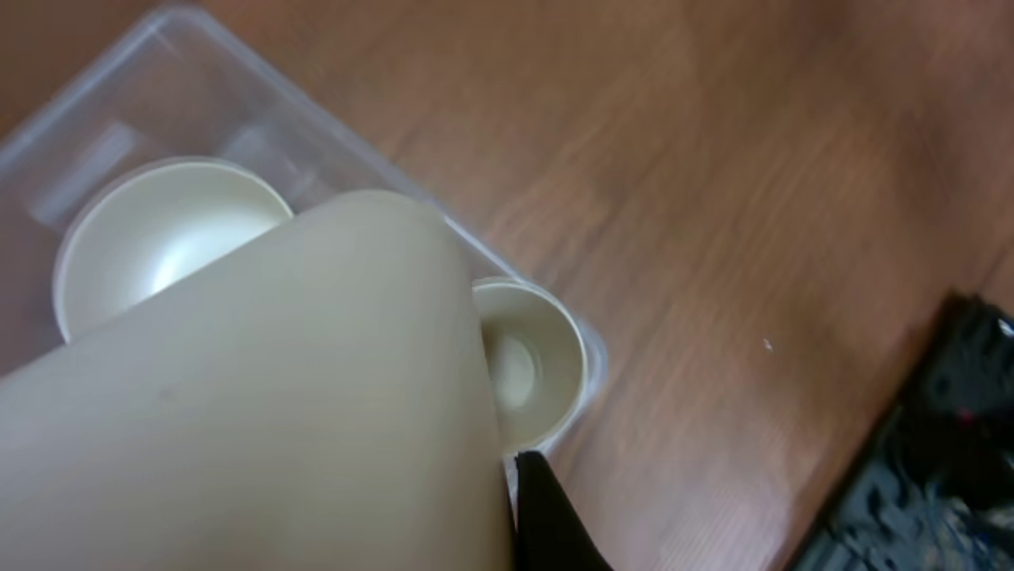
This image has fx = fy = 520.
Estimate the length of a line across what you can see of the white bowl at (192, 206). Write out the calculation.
Actual size ≈ 14.6 cm
Edge pixels: (54, 283), (250, 173)
Apparent size = √((250 − 54)² + (283 − 173)²) = 225 px
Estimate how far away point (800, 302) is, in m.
0.464
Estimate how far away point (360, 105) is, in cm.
48.5
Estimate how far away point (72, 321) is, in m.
0.340
